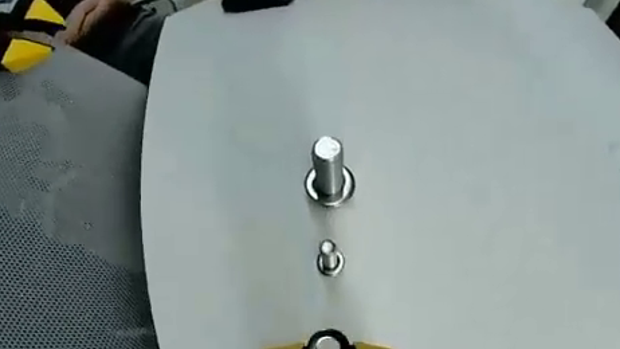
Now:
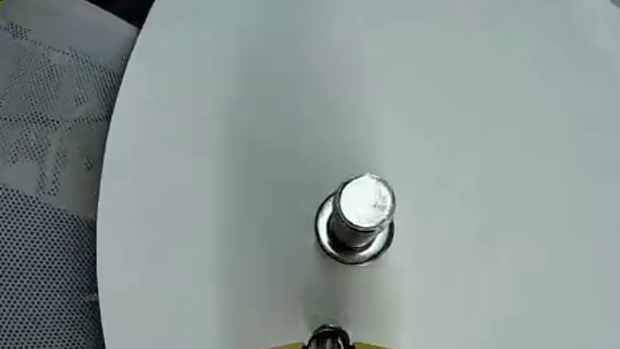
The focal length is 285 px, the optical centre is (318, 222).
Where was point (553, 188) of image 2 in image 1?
[471, 140]
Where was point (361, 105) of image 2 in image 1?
[322, 117]
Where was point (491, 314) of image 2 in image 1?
[442, 229]
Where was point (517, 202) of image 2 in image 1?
[441, 154]
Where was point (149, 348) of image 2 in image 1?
[196, 309]
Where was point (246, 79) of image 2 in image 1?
[242, 114]
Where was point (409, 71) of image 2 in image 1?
[350, 89]
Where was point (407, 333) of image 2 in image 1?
[382, 250]
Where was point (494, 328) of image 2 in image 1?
[447, 239]
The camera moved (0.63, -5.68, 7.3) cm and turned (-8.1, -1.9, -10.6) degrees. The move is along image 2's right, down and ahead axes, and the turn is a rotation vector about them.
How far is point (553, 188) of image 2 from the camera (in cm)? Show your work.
Match in image 1: (471, 140)
Lens distortion: too large to triangulate
Estimated depth ≈ 14.2 cm
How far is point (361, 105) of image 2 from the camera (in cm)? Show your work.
Match in image 1: (322, 117)
Lens distortion: too large to triangulate
Estimated depth ≈ 15.9 cm
